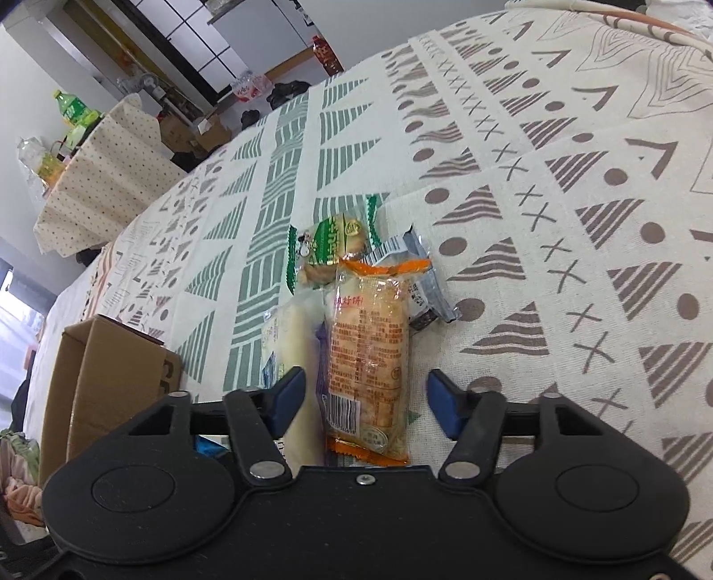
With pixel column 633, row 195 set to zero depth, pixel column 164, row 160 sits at 65 centimetres.
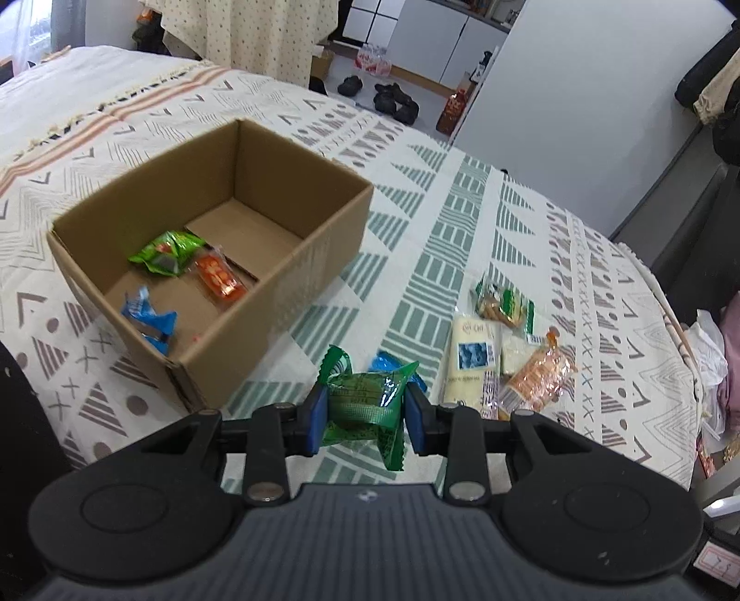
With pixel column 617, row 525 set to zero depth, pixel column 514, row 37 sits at 95 centimetres.
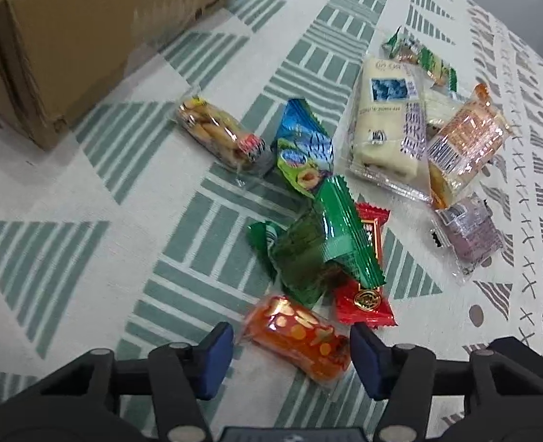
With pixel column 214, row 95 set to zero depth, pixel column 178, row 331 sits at -5 centimetres.
